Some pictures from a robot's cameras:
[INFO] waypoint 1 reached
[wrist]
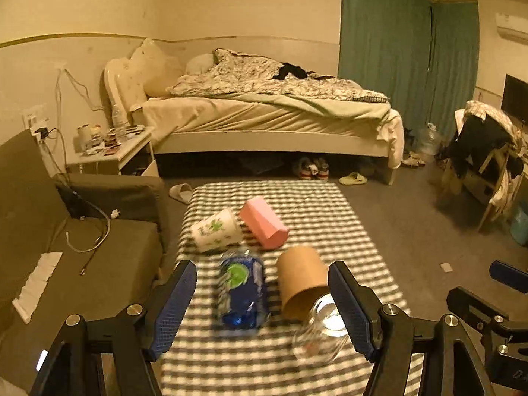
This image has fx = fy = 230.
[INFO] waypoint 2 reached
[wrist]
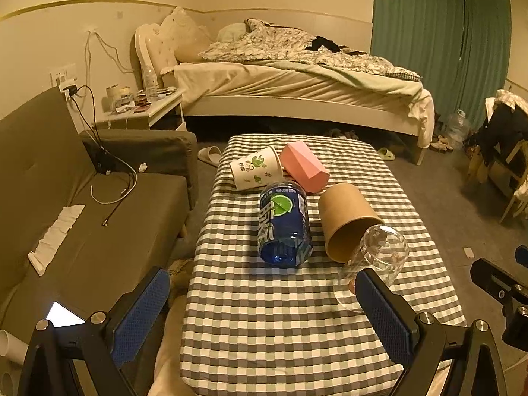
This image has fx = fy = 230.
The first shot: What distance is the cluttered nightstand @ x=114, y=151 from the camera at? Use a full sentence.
The camera's distance to the cluttered nightstand @ x=114, y=151 comes out to 92.1 centimetres.

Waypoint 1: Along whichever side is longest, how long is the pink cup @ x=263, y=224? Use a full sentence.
The object referred to as the pink cup @ x=263, y=224 is roughly 10.8 centimetres long.

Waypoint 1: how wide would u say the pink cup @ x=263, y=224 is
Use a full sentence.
To grasp the pink cup @ x=263, y=224, the gripper must open about 5.7 centimetres.

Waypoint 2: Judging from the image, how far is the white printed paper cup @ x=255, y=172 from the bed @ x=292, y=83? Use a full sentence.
The white printed paper cup @ x=255, y=172 and the bed @ x=292, y=83 sit about 113.8 centimetres from each other.

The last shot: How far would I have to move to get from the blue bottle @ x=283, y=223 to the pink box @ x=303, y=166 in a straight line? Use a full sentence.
A straight line from the blue bottle @ x=283, y=223 to the pink box @ x=303, y=166 would be 16.0 centimetres long.

